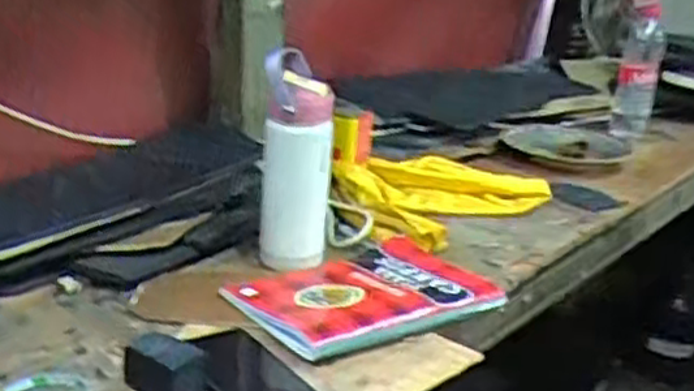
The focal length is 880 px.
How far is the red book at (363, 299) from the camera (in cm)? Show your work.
Edge pixels: (219, 291), (506, 299)
Physical size ~ 30.4 cm
Size in the image = sqrt((506 - 219)**2 + (299 - 291)**2) = 287 px
Depth = focal length * physical size / size in the image = 880 * 30.4 / 287 = 93.2 cm
